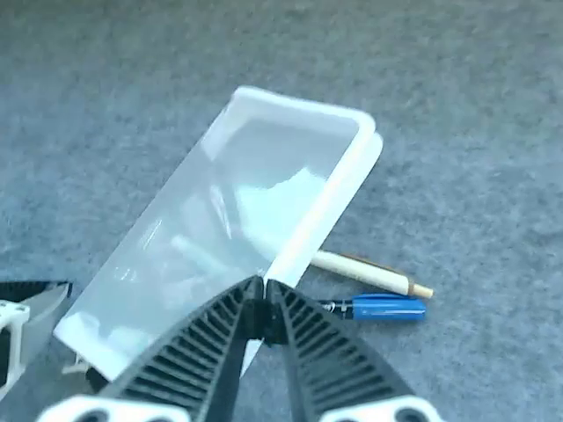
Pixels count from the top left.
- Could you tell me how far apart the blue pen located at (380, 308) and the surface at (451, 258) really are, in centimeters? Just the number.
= 5.4
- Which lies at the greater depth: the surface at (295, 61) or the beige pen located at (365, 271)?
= surface at (295, 61)
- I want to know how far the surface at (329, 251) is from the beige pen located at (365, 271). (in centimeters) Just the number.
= 2.8
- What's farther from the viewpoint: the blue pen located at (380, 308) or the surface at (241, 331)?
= blue pen located at (380, 308)
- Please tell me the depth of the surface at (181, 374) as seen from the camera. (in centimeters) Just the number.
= 8.5
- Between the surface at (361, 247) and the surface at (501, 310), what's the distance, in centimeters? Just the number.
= 8.3
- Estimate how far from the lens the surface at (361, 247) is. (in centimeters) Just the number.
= 24.7
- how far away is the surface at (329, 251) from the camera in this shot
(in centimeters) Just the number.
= 25.0
